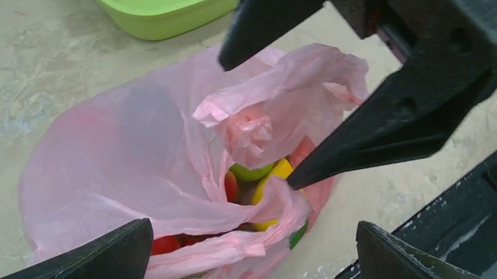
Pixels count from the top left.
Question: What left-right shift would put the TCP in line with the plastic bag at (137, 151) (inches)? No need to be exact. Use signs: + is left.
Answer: +4

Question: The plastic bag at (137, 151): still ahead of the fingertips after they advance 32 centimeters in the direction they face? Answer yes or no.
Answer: No

